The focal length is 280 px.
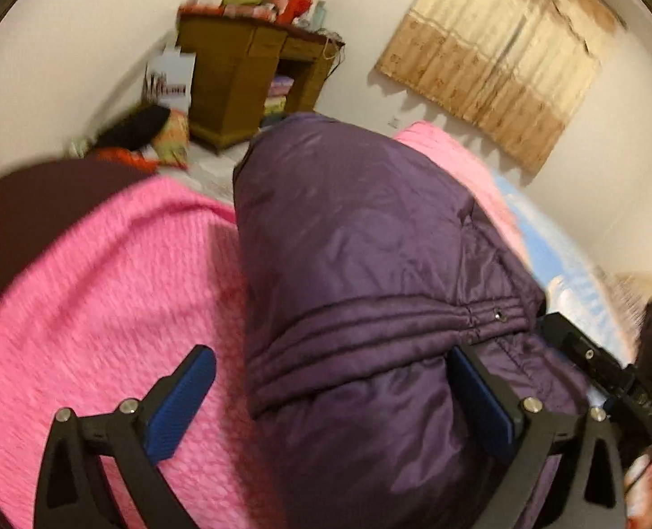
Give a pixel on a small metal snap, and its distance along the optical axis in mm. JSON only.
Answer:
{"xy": [499, 316], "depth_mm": 127}

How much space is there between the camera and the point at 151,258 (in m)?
0.178

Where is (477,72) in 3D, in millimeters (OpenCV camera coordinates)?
(1049, -1346, 1365)

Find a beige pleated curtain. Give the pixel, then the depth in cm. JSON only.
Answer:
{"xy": [503, 67], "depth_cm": 124.7}

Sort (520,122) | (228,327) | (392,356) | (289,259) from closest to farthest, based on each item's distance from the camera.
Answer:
(392,356)
(289,259)
(228,327)
(520,122)

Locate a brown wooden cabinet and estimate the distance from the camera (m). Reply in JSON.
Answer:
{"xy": [243, 76], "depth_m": 1.075}

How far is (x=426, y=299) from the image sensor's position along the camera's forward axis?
11.3 centimetres

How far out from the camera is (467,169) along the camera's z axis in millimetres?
803

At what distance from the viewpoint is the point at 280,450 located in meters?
0.088

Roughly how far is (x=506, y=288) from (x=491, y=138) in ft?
6.712

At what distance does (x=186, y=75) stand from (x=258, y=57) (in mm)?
394

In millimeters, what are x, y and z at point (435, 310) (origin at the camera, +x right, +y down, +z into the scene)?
(47, 19, 110)

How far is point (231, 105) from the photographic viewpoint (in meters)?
1.163

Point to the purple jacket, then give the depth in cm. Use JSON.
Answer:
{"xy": [359, 242], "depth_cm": 12.0}

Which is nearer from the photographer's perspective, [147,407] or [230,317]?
[147,407]

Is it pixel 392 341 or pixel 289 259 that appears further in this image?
pixel 289 259

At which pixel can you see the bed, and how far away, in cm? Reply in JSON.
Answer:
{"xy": [112, 277], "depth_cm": 15.4}

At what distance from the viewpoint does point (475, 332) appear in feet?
0.378

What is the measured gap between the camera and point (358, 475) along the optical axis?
0.069 metres

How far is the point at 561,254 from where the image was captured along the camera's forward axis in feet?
2.525

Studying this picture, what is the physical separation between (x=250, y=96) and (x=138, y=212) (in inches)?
53.81
